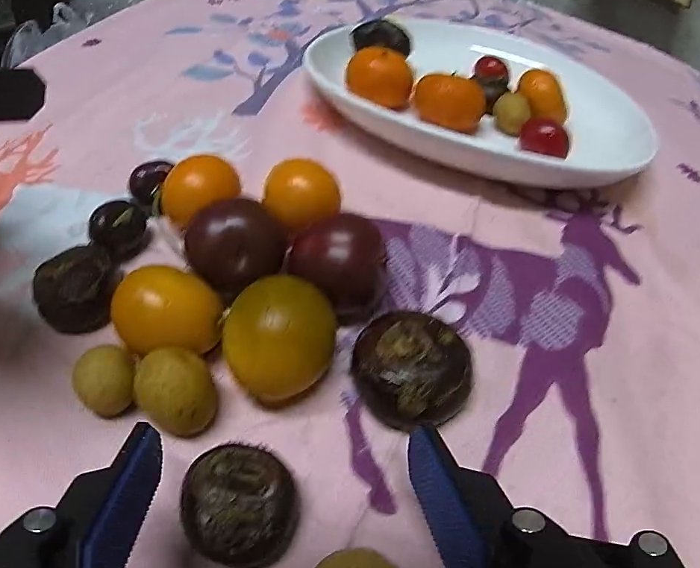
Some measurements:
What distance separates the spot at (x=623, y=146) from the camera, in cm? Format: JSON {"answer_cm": 27.0}
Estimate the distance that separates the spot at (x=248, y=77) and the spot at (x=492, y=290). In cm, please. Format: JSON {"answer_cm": 26.1}
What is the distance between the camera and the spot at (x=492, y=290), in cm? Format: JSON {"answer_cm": 19.1}
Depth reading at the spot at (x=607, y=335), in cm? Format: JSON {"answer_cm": 17.6}
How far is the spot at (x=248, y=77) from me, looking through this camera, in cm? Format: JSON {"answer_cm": 33.6}
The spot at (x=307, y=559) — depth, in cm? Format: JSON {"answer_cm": 11.6}
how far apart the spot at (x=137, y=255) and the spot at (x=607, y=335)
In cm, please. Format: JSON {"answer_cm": 21.4}
